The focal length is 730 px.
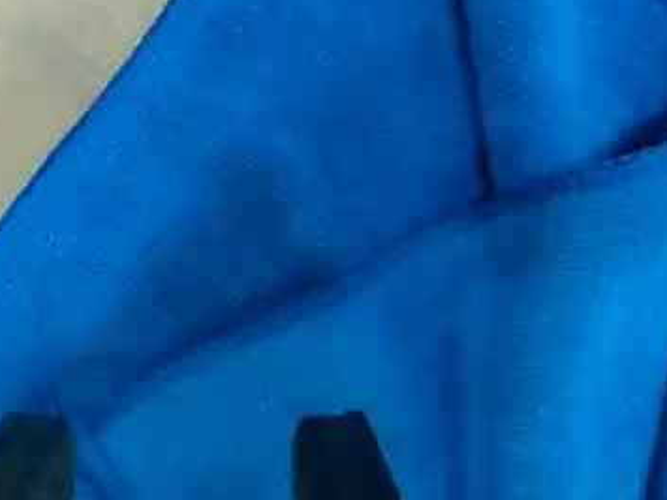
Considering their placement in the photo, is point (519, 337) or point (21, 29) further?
point (519, 337)

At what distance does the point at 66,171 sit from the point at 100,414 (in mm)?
66

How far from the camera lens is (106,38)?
175 millimetres

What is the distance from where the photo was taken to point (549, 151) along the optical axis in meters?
0.195

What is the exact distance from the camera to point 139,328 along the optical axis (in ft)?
0.627

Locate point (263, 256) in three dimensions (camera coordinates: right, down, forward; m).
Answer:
(-0.019, 0.002, 0.194)

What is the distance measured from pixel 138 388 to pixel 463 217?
0.099 meters

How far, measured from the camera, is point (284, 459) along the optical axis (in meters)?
0.206

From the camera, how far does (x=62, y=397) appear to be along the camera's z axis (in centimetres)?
19.0

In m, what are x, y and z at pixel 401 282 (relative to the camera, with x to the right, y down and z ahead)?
(0.018, 0.009, 0.202)

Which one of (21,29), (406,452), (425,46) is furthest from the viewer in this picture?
(406,452)

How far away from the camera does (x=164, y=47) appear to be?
177 mm

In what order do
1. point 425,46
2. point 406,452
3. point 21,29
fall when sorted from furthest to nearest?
point 406,452 → point 425,46 → point 21,29

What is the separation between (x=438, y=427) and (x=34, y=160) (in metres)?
0.132

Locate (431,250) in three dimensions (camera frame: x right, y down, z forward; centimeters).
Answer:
(2.6, 0.0, 20.1)

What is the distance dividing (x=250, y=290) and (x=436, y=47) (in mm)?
80

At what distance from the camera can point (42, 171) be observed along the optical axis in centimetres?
17.8

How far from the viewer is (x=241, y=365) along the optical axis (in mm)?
198

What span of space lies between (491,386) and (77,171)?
0.124 metres

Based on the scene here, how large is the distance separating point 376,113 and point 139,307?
81 mm

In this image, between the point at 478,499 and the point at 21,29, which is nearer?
the point at 21,29

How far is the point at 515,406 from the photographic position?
0.668ft

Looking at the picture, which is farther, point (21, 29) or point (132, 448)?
point (132, 448)
